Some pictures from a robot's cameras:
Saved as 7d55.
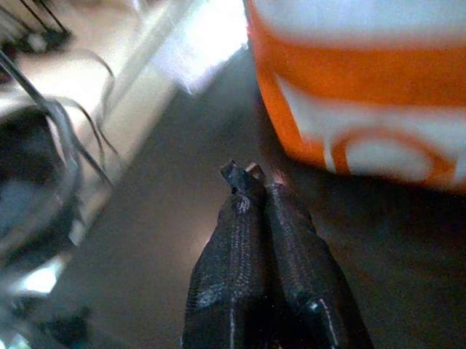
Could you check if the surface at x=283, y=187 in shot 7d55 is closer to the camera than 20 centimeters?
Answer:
Yes.
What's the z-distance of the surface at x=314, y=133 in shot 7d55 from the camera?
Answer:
The depth is 15.0 centimeters.
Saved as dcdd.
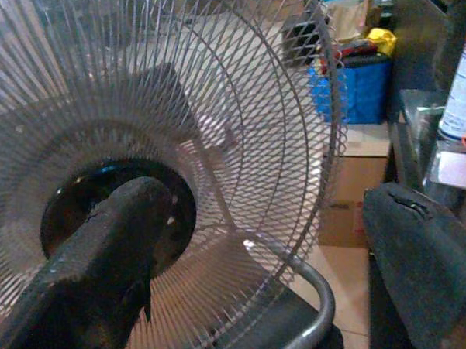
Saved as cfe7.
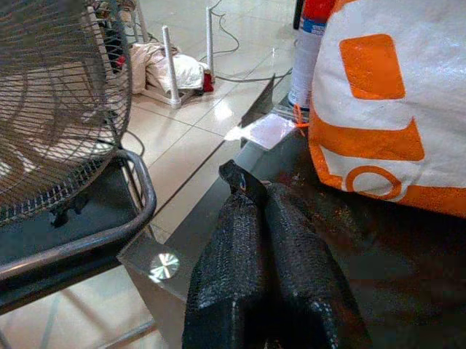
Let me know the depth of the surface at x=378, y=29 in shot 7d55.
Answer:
Looks like 8.9 centimeters.
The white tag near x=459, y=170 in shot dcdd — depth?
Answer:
I'd say 42.9 centimeters.
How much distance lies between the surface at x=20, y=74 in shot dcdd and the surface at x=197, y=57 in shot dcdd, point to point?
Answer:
Around 9.8 centimeters, point to point.
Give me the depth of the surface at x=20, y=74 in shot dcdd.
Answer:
Looks like 15.9 centimeters.
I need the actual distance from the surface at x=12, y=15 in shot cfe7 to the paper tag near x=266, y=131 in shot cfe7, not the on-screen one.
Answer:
That's roughly 33.3 centimeters.
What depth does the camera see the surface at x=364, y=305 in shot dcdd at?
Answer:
Looks like 85.2 centimeters.
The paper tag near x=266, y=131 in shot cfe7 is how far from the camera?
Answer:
I'd say 45.9 centimeters.
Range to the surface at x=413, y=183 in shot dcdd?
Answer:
Approximately 47.5 centimeters.
